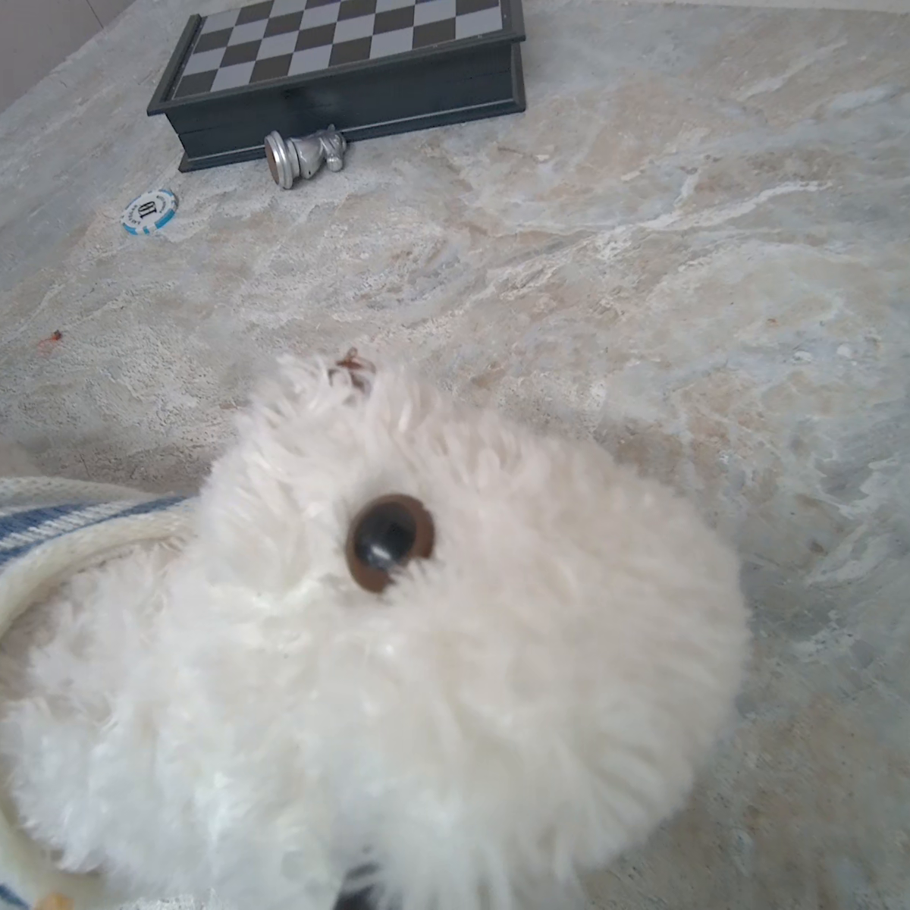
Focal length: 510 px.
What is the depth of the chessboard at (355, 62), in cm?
33.4
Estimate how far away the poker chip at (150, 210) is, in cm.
34.3
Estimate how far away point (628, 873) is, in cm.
15.6
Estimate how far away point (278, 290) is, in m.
0.300
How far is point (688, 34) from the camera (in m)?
0.338
